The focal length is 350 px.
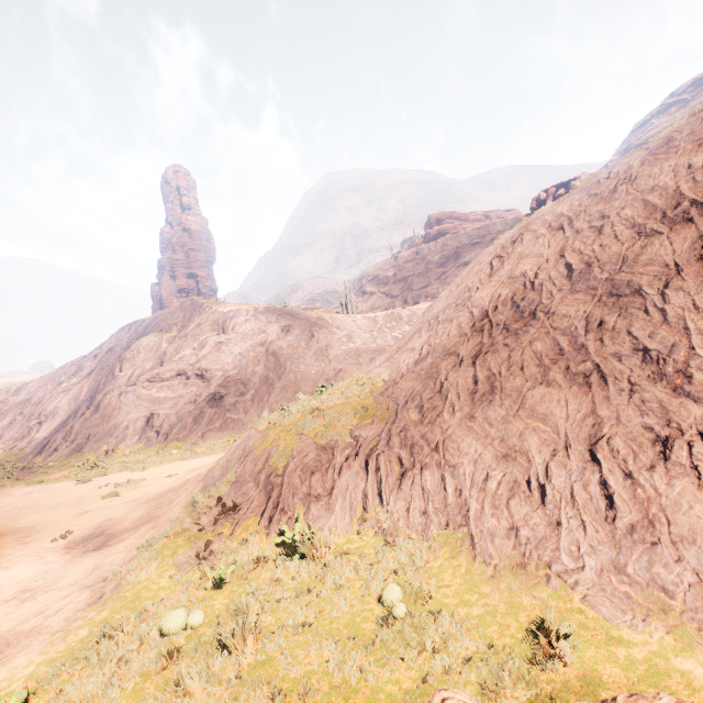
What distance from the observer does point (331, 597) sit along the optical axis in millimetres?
5309

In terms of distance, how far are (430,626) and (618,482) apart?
3311 millimetres

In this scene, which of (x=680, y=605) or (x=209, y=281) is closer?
(x=680, y=605)

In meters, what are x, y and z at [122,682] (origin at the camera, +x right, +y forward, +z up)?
(-2.80, 4.30, -4.06)

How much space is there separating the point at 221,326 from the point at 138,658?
24932 millimetres

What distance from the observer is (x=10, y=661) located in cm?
509

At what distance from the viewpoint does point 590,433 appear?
5.71 meters

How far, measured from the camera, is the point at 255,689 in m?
3.92

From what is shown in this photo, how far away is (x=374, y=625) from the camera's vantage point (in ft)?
14.4

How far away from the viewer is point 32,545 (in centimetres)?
951

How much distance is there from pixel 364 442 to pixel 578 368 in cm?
472

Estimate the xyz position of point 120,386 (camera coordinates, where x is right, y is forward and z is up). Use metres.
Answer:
(-17.90, 27.22, -2.68)

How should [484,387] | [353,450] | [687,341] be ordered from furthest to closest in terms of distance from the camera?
[353,450] > [484,387] > [687,341]

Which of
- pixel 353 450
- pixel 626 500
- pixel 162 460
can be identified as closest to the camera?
pixel 626 500

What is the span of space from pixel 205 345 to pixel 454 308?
2070 cm

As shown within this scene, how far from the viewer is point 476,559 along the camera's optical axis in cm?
546

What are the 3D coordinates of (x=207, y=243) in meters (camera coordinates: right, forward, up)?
(-26.20, 63.75, 19.62)

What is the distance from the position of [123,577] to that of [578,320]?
10565 mm

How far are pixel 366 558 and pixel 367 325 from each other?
96.2 feet

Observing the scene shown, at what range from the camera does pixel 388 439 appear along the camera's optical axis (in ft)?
26.2

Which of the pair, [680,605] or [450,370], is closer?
[680,605]

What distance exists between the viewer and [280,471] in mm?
8438

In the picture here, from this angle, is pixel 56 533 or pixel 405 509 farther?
pixel 56 533
